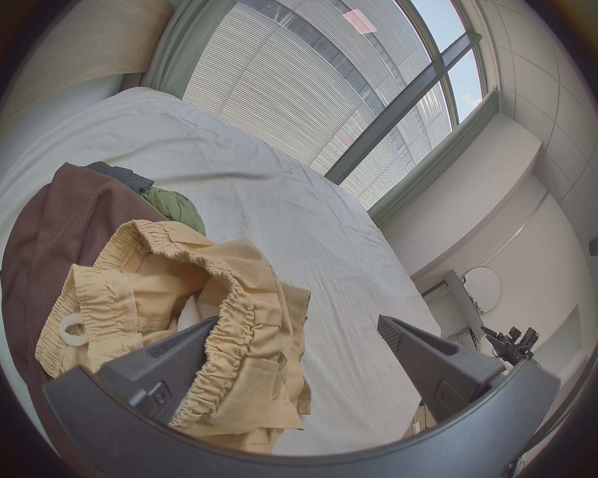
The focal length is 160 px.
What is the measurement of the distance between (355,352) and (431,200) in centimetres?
218.8

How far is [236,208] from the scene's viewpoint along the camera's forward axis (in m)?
0.35

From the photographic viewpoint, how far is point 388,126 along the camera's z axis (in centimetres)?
107.9

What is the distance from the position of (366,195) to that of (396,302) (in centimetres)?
145.5

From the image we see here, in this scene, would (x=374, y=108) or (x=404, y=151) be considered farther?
(x=404, y=151)

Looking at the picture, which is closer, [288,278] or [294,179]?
[288,278]

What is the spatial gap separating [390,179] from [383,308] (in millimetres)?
1653

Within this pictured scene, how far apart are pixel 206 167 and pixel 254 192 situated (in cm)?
14.8

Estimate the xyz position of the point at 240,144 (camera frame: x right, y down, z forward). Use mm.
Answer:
(-255, -420, 627)

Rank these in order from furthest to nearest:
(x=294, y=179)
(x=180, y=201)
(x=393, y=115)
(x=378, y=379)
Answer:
(x=393, y=115) → (x=294, y=179) → (x=378, y=379) → (x=180, y=201)

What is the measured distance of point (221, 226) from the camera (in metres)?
0.29

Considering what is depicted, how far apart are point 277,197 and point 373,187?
1.54 m

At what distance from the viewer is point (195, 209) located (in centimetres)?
23.9

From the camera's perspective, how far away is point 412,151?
1385 mm

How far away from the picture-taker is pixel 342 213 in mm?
866

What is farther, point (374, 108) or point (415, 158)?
point (415, 158)

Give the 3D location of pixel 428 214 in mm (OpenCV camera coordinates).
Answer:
(1617, -315, 1659)

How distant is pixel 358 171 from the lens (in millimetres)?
1450

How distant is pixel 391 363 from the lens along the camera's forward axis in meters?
0.34

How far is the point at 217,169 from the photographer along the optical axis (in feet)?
1.29

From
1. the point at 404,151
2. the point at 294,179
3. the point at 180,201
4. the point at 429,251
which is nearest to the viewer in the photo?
the point at 180,201

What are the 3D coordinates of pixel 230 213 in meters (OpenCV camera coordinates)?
(-0.147, -0.057, 0.333)

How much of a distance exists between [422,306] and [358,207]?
3.080ft
